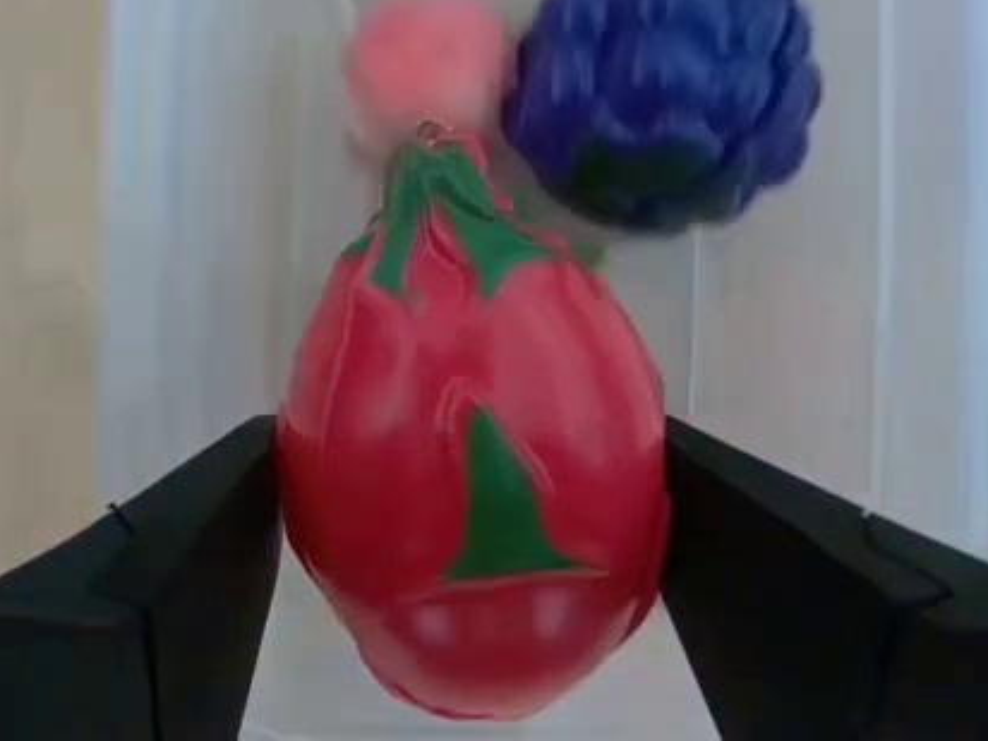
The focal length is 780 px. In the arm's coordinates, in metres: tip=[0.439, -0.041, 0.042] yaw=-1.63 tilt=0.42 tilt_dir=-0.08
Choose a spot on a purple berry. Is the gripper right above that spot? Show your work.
Purple berry: pixel (667, 56)
Spot straight below the gripper: (457, 448)
Error right in the picture ≈ 0.030 m
Error up in the picture ≈ 0.056 m
Picture right, in the arm's axes = (cos(yaw), sin(yaw)) = (cos(-1.63), sin(-1.63)) = (-0.059, -0.998)
Picture up, in the arm's axes = (-sin(yaw), cos(yaw)) = (0.998, -0.059)
Move = error right × picture right + error up × picture up = 0.030 × (-0.059, -0.998) + 0.056 × (0.998, -0.059) = (0.054, -0.033) m
New position = tip + move = (0.439, -0.041) + (0.054, -0.033) = (0.493, -0.074) m
Length of the move = √(0.054² + (-0.033)²) = 0.063 m
Lined up (within 0.02 m)? 0.063 ≥ 0.02, so no
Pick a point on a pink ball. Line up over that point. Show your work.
Pink ball: pixel (425, 65)
Spot straight below the gripper: (457, 448)
Error right in the picture ≈ -0.004 m
Error up in the picture ≈ 0.060 m
Picture right, in the arm's axes = (cos(yaw), sin(yaw)) = (cos(-1.63), sin(-1.63)) = (-0.059, -0.998)
Picture up, in the arm's axes = (-sin(yaw), cos(yaw)) = (0.998, -0.059)
Move = error right × picture right + error up × picture up = -0.004 × (-0.059, -0.998) + 0.060 × (0.998, -0.059) = (0.060, 0.000) m
New position = tip + move = (0.439, -0.041) + (0.060, 0.000) = (0.499, -0.041) m
Length of the move = √(0.060² + 0.000²) = 0.060 m
Already lined up (within 0.02 m)? 0.060 ≥ 0.02, so no
